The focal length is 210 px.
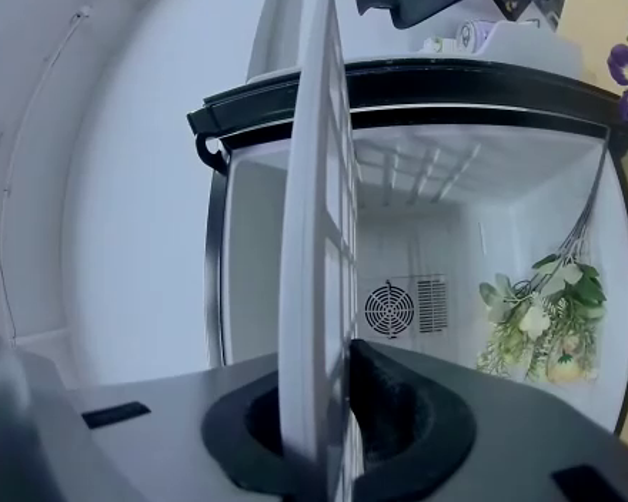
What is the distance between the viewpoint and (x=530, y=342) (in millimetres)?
186

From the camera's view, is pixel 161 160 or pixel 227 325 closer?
pixel 227 325

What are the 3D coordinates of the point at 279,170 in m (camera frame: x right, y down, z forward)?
(-0.041, -0.090, 0.235)

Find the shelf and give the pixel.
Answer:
[318,238]

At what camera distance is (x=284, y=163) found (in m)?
0.218

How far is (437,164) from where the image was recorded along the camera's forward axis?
0.694 feet

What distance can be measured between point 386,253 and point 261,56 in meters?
1.055

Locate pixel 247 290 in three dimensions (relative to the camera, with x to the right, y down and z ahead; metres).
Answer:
(-0.068, 0.040, 0.217)

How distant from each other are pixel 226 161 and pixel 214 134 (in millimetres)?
31

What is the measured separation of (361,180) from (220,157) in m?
0.170

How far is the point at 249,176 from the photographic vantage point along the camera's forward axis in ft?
0.725

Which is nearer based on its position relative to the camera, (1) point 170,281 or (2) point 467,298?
(2) point 467,298

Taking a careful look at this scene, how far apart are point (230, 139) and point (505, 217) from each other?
17.79 inches

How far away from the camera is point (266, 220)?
0.789ft

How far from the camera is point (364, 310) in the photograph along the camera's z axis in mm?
360

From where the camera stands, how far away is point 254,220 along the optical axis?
228 millimetres

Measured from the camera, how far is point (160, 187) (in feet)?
2.716

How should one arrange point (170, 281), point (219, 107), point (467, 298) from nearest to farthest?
point (219, 107) < point (467, 298) < point (170, 281)
